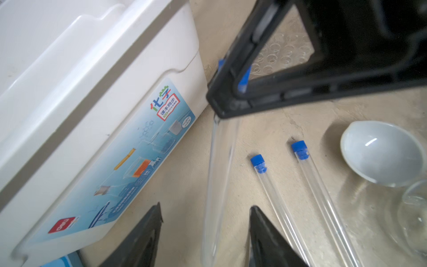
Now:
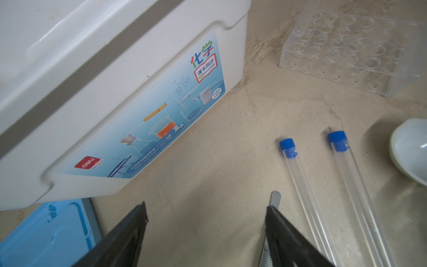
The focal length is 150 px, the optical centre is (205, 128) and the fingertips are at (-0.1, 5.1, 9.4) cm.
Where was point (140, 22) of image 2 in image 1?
[86, 98]
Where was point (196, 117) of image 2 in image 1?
[171, 147]
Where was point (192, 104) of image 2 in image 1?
[163, 138]
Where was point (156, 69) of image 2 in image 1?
[115, 126]
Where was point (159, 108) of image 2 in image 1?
[128, 154]
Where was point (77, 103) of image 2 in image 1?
[36, 182]
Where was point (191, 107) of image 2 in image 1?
[163, 142]
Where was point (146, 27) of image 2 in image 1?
[93, 100]
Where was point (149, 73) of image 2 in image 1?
[108, 132]
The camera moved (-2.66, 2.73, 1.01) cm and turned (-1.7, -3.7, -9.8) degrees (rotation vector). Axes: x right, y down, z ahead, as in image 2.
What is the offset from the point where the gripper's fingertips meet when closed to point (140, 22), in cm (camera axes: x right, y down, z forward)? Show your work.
Same point in image 1: (86, 98)
Lens distortion: small, but non-square pixels can throw off triangulation
Depth by eye ≈ 8.9 cm
Right of the camera ≈ -3.8 cm
Down from the camera ≈ -6.0 cm
From the fingertips = (right, down, depth) - fingertips = (-3.8, -6.0, 8.9) - (-0.1, 5.1, 9.4) = (-3.7, -11.1, -0.5) cm
If I closed now, would that point be between the fingertips? no
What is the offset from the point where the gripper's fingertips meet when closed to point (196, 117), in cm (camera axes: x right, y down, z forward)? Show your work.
Same point in image 1: (171, 147)
Lens distortion: small, but non-square pixels can throw off triangulation
Depth by eye ≈ 21.6 cm
Right of the camera = (x - centre x) * depth / focal length = (196 - 205) * 21.6 / 150 = -1.3 cm
Down from the camera = (y - centre y) * depth / focal length = (117 - 128) * 21.6 / 150 = -1.6 cm
From the fingertips = (right, down, depth) - fingertips = (-1.3, -1.6, 21.6) - (-0.1, 5.1, 9.4) = (-1.2, -6.7, 12.2) cm
If I closed now, would that point be between the fingertips? no
